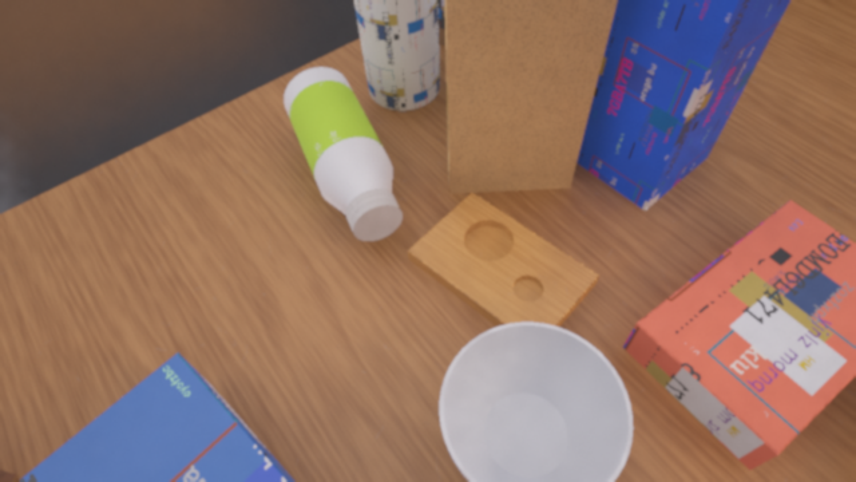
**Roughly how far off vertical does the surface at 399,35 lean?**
Roughly 0°.

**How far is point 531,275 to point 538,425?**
Roughly 8.1 cm.

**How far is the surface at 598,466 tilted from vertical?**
Roughly 27°.

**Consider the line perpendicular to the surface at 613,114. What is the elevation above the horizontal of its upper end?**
Roughly 0°.

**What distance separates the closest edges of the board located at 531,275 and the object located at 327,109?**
Roughly 1.4 cm.

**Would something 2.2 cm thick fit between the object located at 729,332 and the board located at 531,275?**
Yes.

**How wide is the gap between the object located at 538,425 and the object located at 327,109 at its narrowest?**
Roughly 9.4 cm.

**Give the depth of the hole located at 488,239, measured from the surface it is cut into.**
Roughly 0.6 cm.

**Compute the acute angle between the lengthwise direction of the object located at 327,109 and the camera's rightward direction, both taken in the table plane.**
Roughly 67°.

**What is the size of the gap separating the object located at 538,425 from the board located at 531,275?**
Roughly 1.3 cm.

